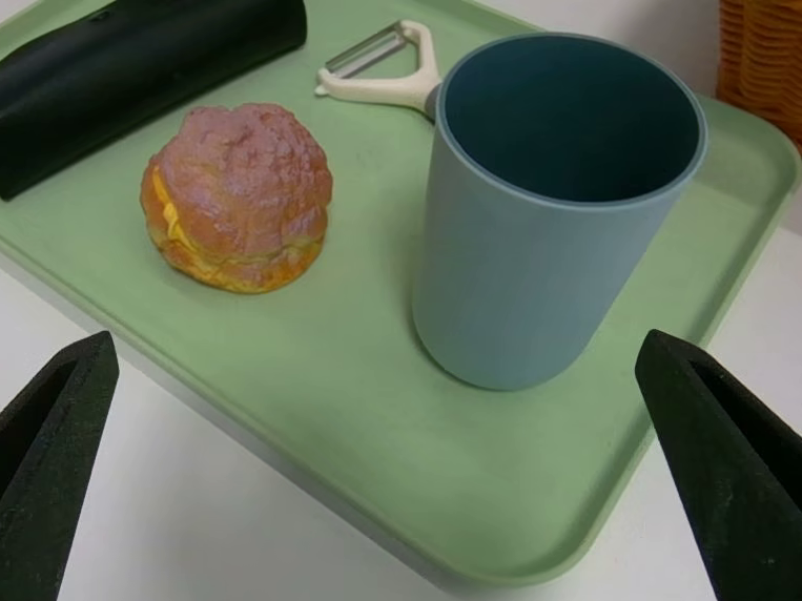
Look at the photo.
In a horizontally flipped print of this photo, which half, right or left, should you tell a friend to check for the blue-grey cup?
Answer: left
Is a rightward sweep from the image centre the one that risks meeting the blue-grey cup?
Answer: yes
